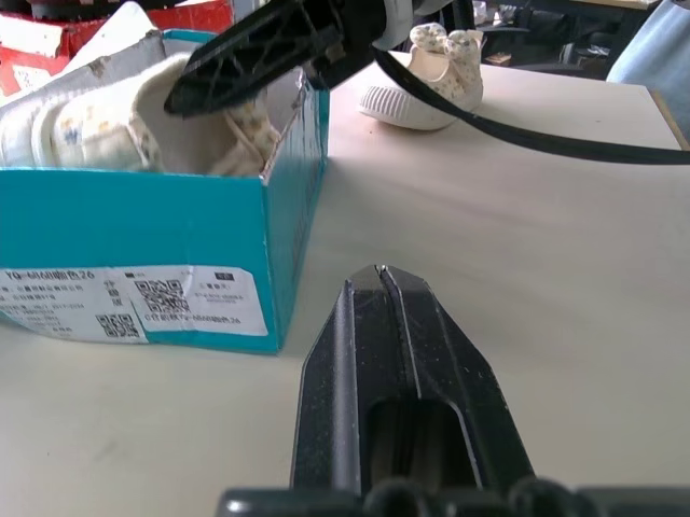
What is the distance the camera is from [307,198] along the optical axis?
22.0 centimetres

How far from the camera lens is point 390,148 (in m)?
0.35

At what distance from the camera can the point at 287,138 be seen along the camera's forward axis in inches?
5.89

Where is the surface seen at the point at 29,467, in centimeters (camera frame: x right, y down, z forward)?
(-10.4, 6.9, 13.9)

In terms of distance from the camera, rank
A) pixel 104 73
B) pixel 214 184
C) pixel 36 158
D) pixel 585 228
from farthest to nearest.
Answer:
1. pixel 585 228
2. pixel 104 73
3. pixel 36 158
4. pixel 214 184

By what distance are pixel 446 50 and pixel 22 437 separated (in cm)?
39.1

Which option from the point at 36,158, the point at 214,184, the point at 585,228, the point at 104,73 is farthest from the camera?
the point at 585,228

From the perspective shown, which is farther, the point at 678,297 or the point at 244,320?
the point at 678,297

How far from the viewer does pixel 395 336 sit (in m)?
0.07

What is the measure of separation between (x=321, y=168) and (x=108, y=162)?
151 millimetres

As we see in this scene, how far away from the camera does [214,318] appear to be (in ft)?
0.53

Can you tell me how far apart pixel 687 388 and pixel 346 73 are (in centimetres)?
20.5

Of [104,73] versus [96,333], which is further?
[104,73]

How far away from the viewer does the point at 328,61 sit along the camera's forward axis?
7.67 inches

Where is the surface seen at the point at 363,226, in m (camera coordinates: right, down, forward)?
(0.012, -0.021, 0.258)

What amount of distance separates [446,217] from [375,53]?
11.2cm

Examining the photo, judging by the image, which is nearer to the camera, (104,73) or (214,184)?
(214,184)

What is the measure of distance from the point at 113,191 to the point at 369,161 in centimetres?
22.6

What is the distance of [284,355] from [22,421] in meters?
0.10

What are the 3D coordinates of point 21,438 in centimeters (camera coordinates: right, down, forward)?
(-11.3, 6.2, 14.6)

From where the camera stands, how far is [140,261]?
0.469 ft

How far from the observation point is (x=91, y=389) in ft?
0.54

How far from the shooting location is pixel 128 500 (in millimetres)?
132
